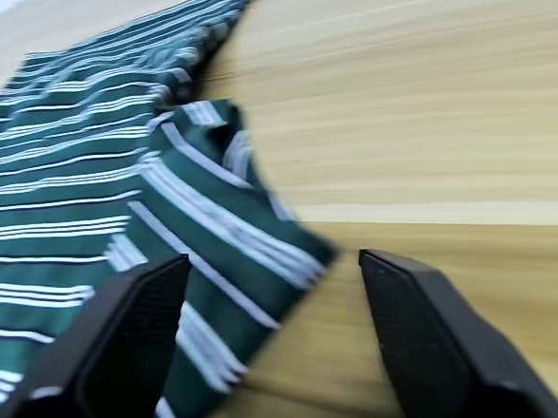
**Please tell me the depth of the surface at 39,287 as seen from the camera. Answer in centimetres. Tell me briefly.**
The depth of the surface at 39,287 is 14.9cm.

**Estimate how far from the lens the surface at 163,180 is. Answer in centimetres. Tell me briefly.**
The surface at 163,180 lies at roughly 15.2cm from the camera.

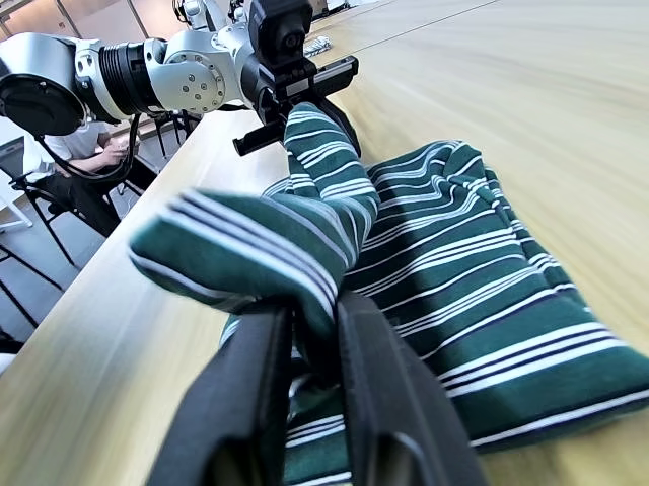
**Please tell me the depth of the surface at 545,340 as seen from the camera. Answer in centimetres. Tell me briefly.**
The depth of the surface at 545,340 is 11.6cm.

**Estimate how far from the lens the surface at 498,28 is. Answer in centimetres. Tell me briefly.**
The surface at 498,28 lies at roughly 44.3cm from the camera.

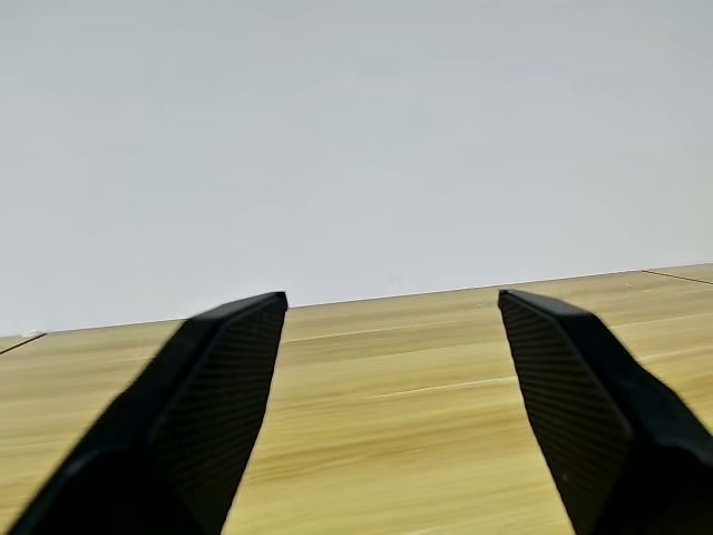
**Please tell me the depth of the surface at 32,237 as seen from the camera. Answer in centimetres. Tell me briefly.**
The depth of the surface at 32,237 is 62.7cm.

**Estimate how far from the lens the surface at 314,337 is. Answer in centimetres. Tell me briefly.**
The surface at 314,337 lies at roughly 58.6cm from the camera.

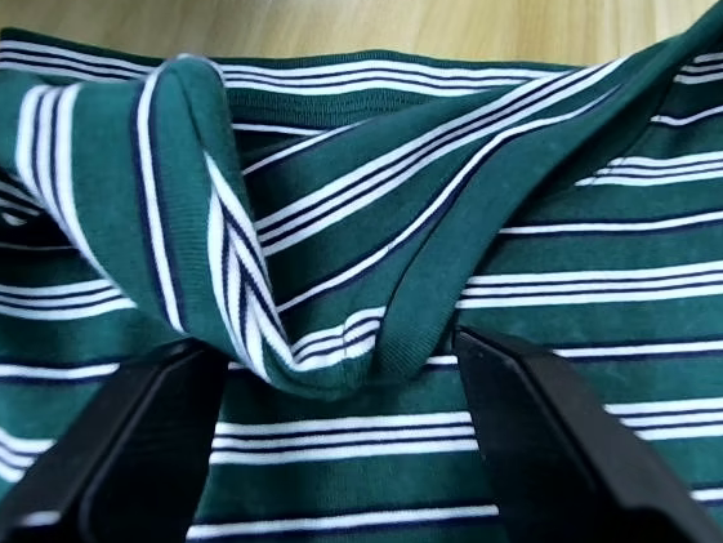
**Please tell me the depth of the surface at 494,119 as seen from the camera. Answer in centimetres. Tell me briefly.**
The depth of the surface at 494,119 is 12.6cm.

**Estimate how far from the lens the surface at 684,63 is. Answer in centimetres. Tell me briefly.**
The surface at 684,63 lies at roughly 13.0cm from the camera.

